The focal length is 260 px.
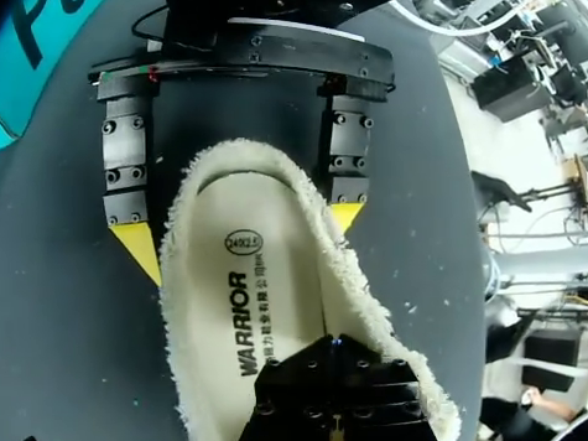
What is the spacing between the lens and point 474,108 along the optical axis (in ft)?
4.980

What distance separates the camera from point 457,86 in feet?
4.931

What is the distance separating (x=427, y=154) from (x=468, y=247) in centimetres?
9.5

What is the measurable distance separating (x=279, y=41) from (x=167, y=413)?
192 mm

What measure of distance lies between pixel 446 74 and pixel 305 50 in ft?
6.614

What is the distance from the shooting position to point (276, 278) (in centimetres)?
11.9

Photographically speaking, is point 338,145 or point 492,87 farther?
point 492,87

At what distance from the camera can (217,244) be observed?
4.57 inches

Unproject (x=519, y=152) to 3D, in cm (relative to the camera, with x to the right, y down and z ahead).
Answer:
(203.3, -71.3, 170.4)

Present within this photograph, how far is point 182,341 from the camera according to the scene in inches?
3.84

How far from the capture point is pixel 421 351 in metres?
0.166

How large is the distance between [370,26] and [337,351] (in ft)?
1.013

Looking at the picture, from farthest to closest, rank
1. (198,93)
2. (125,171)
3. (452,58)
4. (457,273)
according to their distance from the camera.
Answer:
(452,58) → (457,273) → (198,93) → (125,171)

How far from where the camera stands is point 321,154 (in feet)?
0.412

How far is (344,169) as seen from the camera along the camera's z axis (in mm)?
121

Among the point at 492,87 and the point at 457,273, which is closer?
the point at 457,273

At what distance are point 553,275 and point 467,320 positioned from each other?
0.758 meters

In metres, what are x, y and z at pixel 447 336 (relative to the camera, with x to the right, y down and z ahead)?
(0.127, 0.097, 0.177)

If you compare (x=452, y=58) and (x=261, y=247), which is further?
(x=452, y=58)

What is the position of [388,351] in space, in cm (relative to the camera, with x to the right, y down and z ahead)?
(3.7, 5.3, 9.1)

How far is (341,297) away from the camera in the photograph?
0.107m

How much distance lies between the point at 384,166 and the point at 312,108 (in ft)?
0.227

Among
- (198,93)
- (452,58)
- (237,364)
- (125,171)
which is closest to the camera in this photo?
(125,171)
